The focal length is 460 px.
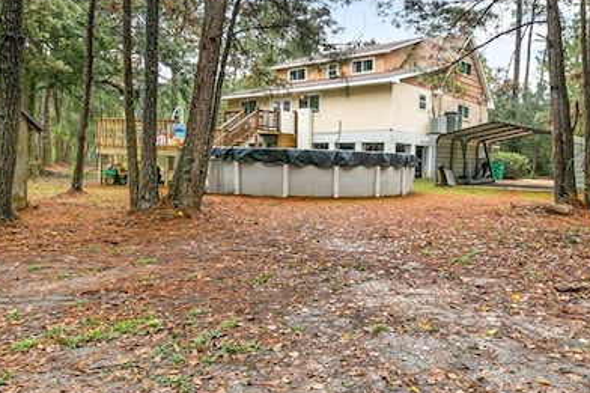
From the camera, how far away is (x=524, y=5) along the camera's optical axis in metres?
11.1

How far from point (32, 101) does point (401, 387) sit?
2223 cm

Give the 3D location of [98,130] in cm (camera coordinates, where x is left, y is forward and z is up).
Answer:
(681, 1753, 241)

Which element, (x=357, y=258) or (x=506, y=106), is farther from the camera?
(x=506, y=106)

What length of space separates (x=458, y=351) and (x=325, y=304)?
1364mm

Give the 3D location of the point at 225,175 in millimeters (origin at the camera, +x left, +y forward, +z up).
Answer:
(1977, 14111, 659)

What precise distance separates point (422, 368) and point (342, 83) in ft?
62.4

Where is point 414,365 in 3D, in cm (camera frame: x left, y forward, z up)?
(-79, 299, -109)

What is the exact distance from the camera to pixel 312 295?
14.7 ft

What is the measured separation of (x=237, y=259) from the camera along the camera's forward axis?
19.5 feet

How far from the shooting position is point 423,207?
37.3 ft

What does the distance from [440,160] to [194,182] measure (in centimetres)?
1525

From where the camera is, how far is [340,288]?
470 cm

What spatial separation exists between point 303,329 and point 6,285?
3.08 meters

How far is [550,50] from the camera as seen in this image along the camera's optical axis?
31.9 ft

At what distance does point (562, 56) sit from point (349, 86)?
1152 centimetres

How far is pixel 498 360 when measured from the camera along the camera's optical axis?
2982 millimetres

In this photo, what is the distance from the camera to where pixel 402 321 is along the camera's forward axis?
373 centimetres

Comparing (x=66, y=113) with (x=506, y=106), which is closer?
(x=506, y=106)

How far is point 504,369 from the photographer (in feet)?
9.35

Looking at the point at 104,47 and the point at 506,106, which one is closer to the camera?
the point at 104,47

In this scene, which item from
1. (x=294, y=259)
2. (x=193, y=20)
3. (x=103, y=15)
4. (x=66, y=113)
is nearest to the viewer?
(x=294, y=259)

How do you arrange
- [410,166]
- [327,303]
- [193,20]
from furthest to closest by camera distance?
[410,166] > [193,20] > [327,303]
